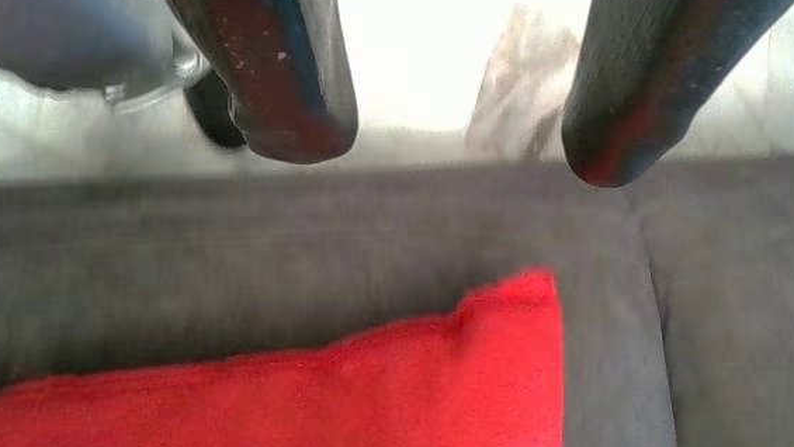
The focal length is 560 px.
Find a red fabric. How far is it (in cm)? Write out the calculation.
Position in the image: (427, 406)
Opposite edges: (30, 384), (562, 384)
Apparent size = 562 − 30 = 532 px
Physical size ≈ 20.9 cm
Distance from the camera = focal length × physical size ÷ apparent size = 560 × 20.9 ÷ 532 = 22.0 cm
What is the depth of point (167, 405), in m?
0.20
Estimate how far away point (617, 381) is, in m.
0.29
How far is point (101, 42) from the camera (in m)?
0.27
